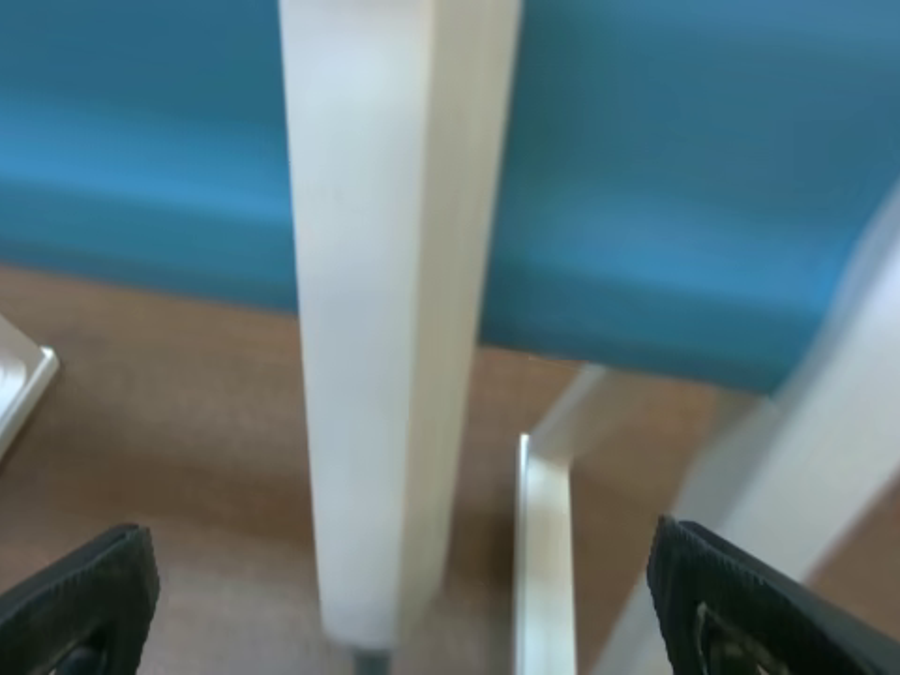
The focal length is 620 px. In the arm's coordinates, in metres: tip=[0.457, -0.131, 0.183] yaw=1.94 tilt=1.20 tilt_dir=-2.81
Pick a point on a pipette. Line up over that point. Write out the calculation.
Pipette: at (392, 321)
Going straight down, the gripper lands at: (398, 595)
Gap right in the image ≈ -0.005 m
Gap up in the image ≈ 0.019 m
Image right, in the arm's axes = (cos(yaw), sin(yaw)) = (cos(1.94), sin(1.94)) = (-0.361, 0.933)
Image up, in the arm's axes = (-sin(yaw), cos(yaw)) = (-0.933, -0.361)
Move = gap right · image right + gap up · image up = -0.005 · (-0.361, 0.933) + 0.019 · (-0.933, -0.361) = (-0.016, -0.012) m
Target = tip + move = (0.457, -0.131) + (-0.016, -0.012) = (0.441, -0.143) m
Distance to move = √((-0.016)² + (-0.012)²) = 0.02000 m
Already lined up (within 0.02 m)? 0.02000 ≥ 0.02, so no
